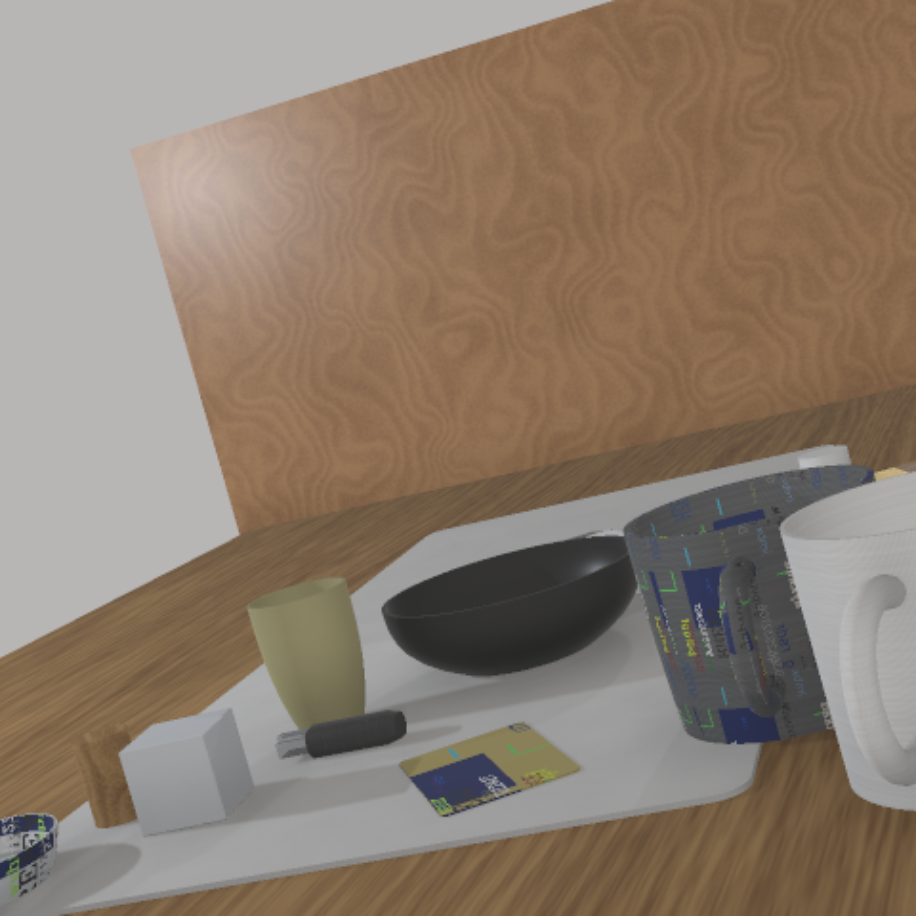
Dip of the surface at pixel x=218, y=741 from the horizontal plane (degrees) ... 90
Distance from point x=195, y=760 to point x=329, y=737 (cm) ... 7
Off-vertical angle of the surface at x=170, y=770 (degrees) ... 0
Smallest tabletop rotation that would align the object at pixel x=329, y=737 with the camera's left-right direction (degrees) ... 16
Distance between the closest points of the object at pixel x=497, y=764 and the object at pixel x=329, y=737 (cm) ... 3
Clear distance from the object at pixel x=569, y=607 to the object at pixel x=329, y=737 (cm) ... 5
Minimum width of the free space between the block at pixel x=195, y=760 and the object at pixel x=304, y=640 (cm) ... 5
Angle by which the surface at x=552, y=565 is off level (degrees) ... 77
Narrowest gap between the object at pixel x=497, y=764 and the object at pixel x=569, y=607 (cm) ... 7
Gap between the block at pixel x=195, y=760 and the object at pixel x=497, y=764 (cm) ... 7
